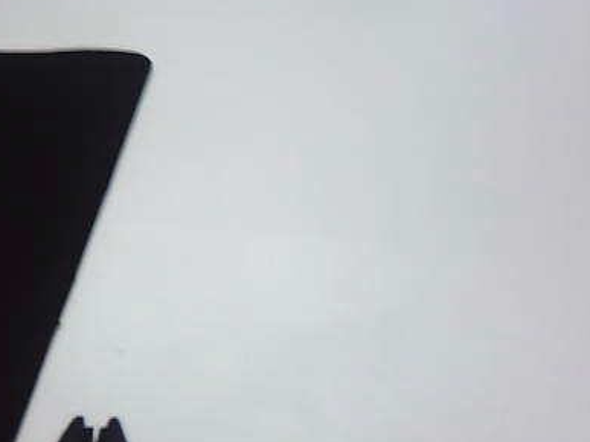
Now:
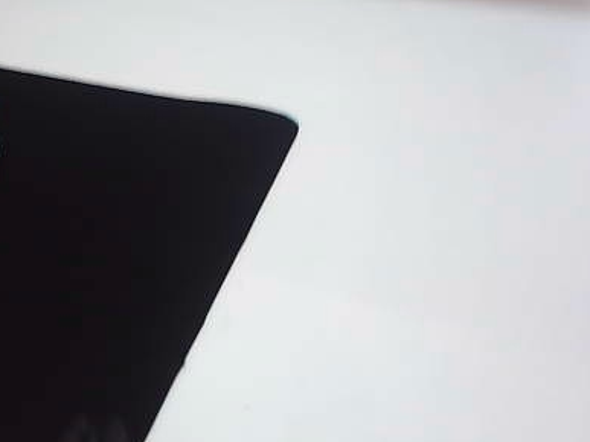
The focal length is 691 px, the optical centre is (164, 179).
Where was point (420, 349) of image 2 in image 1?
[271, 267]
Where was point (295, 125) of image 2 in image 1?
[147, 62]
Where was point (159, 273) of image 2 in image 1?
[25, 242]
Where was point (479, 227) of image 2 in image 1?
[320, 138]
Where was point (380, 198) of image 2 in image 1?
[230, 125]
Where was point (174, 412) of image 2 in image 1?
[52, 374]
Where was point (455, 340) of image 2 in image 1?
[301, 252]
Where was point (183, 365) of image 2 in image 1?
[58, 325]
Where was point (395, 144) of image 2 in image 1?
[242, 66]
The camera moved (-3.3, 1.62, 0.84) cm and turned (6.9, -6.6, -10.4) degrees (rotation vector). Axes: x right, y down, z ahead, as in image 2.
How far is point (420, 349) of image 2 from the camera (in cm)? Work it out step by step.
Same point in image 1: (271, 267)
Lens distortion: small
With the camera's turn undone = (271, 267) rotated by (-6.9, 6.6, 10.4) degrees = (331, 383)
Shift in x = 331 - 420 = -89 px
Pixels from centre = 331 - 164 = 167 px
Depth = (focal length * move right - pixels from centre * move ahead) / shift = (691 * (-3.3) - 167 * 0.84) / (-89) = (-2280.3 - 140.28) / (-89) = -2420.58 / (-89) = 27.2 cm
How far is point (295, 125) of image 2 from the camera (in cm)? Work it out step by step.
Same point in image 1: (147, 62)
Lens distortion: small
With the camera's turn undone = (147, 62) rotated by (-6.9, 6.6, 10.4) degrees = (240, 152)
Shift in x = 240 - 295 = -55 px
Pixels from centre = 240 - 164 = 76 px
Depth = (focal length * move right - pixels from centre * move ahead) / shift = (691 * (-3.3) - 76 * 0.84) / (-55) = (-2280.3 - 63.84) / (-55) = -2344.14 / (-55) = 42.6 cm
